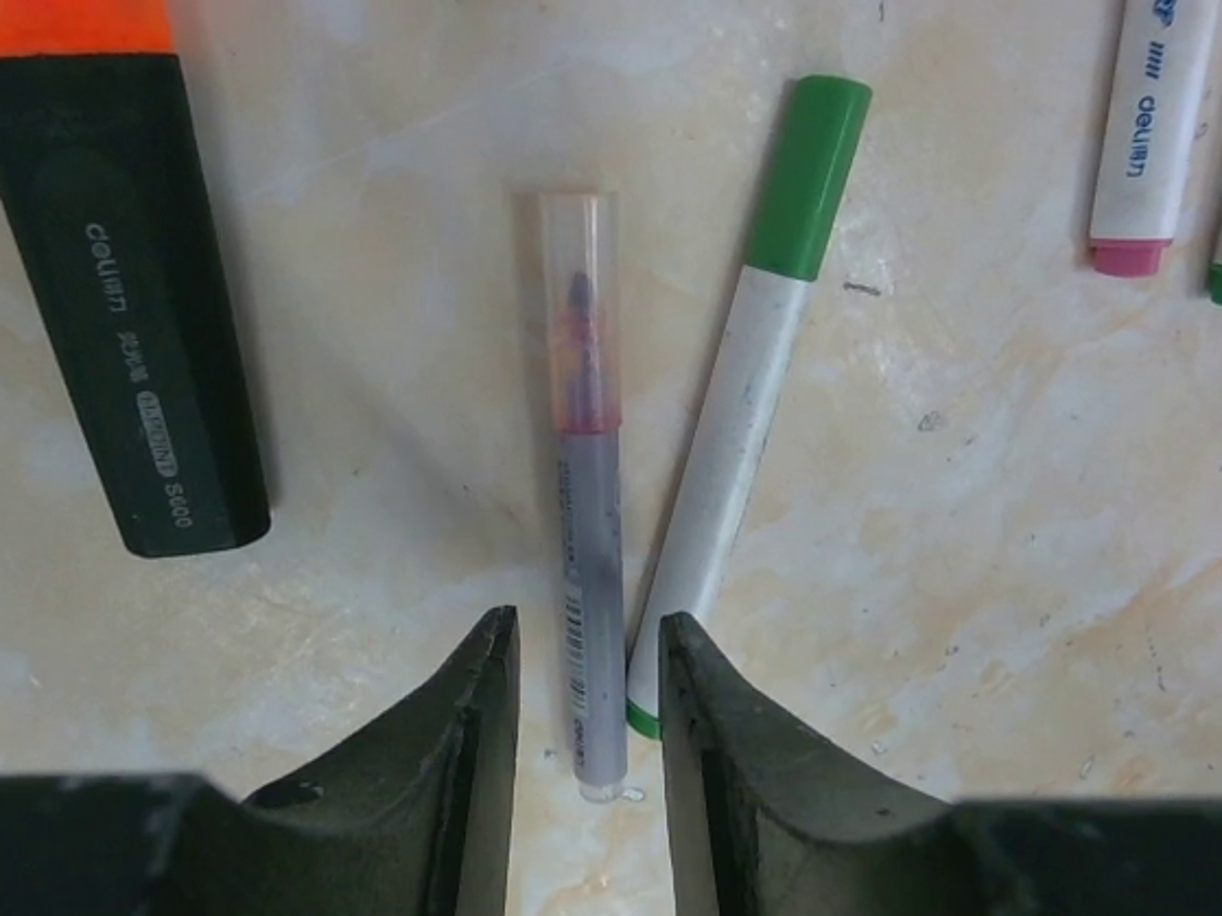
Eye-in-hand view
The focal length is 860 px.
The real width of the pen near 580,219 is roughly 10 mm.
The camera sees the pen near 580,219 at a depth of 138 mm.
